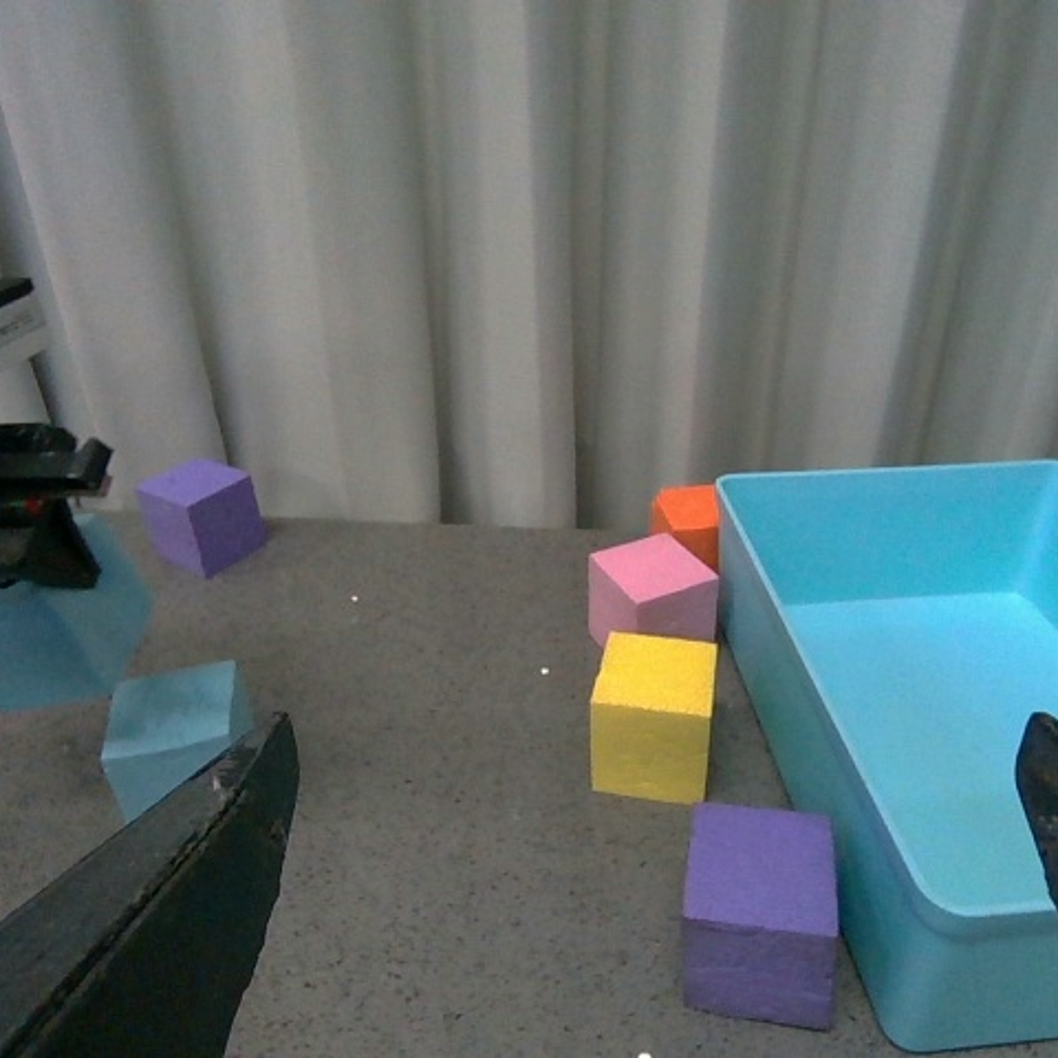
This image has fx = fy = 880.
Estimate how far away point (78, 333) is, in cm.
62.7
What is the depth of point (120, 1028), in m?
0.067
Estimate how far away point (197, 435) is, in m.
0.683
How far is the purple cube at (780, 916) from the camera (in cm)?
32.6
